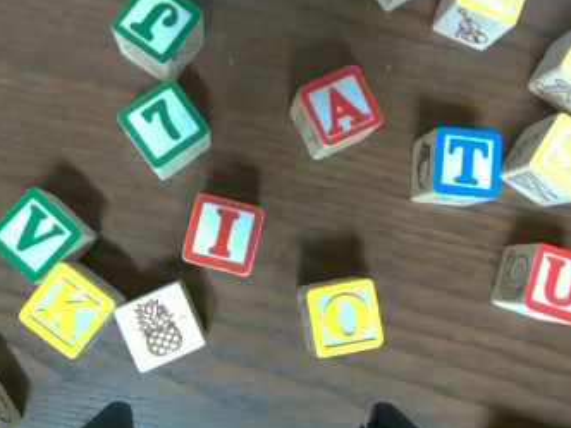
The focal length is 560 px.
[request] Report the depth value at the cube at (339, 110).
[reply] 24.9 cm.
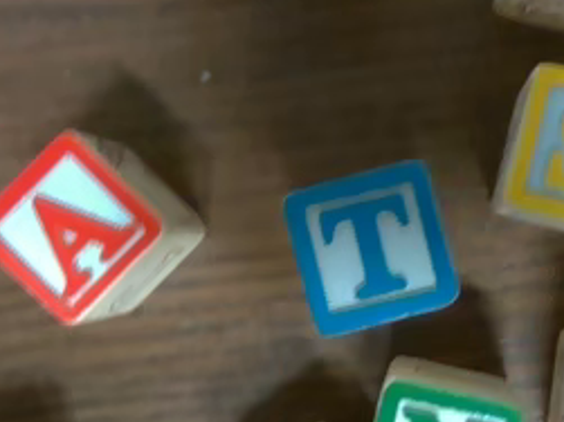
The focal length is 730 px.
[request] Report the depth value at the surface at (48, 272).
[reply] 16.0 cm.
